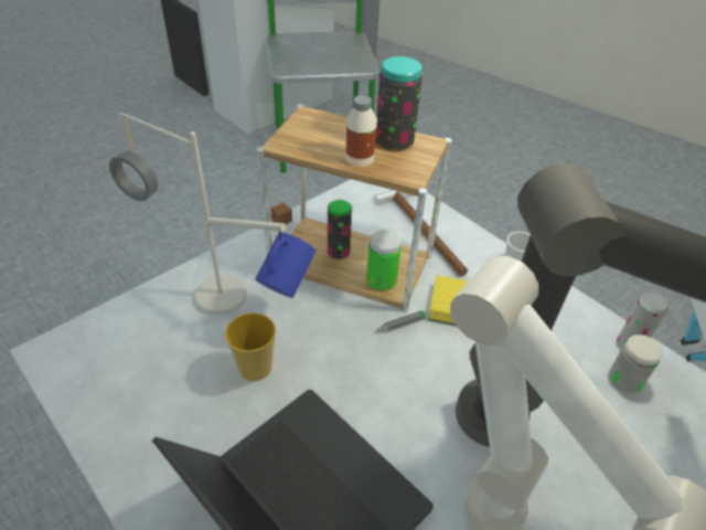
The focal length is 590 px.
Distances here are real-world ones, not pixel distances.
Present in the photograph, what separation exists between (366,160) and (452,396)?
1.510 ft

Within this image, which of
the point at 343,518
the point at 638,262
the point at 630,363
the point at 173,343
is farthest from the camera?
the point at 173,343

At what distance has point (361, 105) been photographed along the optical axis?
38.95 inches

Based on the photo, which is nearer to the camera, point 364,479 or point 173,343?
point 364,479

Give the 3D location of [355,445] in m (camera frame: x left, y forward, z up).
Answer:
(-0.005, 0.993, -0.305)

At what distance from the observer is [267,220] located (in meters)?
1.20

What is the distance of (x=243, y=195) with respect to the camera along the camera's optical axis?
2495 millimetres

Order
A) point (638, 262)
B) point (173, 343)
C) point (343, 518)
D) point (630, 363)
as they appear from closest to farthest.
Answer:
1. point (638, 262)
2. point (343, 518)
3. point (630, 363)
4. point (173, 343)

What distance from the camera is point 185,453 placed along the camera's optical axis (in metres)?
0.85

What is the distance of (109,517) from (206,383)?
268 mm

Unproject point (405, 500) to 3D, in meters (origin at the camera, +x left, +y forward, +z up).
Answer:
(-0.083, 0.928, -0.372)

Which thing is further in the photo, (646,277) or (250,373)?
(250,373)

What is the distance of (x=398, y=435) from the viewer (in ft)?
3.36

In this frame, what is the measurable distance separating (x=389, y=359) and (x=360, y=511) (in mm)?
309

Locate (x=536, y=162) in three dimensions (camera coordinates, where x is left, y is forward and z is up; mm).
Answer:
(-862, 2754, 479)

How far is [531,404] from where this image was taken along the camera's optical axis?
3.083 feet

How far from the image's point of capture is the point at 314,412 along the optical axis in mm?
1036

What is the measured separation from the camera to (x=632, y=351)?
3.422 feet

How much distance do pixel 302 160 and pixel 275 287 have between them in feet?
0.78

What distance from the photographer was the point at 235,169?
2631 mm

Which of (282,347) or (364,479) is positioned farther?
(282,347)

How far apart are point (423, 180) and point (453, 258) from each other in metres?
0.33

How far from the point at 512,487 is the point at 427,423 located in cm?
26.4
